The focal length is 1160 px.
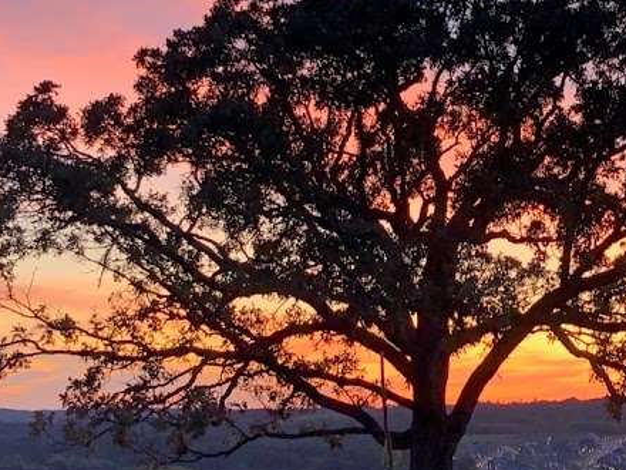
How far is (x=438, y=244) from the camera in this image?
16.7 metres

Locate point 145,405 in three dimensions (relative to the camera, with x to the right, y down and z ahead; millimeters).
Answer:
(-2506, 2554, 17404)

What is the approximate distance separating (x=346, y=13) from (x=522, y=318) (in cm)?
509

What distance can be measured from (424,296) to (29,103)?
701cm

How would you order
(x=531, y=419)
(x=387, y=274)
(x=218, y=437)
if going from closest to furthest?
(x=387, y=274)
(x=218, y=437)
(x=531, y=419)

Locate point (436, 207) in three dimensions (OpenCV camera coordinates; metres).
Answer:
(1.87, -0.42, 17.61)

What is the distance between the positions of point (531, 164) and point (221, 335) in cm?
525

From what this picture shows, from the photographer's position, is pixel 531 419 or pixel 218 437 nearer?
pixel 218 437

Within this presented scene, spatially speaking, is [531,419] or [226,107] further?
[531,419]

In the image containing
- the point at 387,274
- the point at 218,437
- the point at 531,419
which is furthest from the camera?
the point at 531,419

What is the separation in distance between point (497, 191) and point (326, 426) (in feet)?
17.5

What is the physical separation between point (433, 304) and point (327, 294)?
1.43 meters

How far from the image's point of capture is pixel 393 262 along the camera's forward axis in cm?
1542

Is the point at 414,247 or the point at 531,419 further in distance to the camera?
the point at 531,419

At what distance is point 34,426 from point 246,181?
491 cm

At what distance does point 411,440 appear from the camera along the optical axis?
58.4ft

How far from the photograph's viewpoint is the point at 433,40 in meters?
16.5

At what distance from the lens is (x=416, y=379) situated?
17.6m

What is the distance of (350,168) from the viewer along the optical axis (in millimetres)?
17519

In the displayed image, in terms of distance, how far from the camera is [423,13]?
16793mm

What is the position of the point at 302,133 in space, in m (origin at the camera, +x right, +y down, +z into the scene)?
(-0.16, -1.51, 17.39)

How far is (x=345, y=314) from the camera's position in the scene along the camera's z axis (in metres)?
16.4

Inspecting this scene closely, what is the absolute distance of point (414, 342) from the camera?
17619 mm
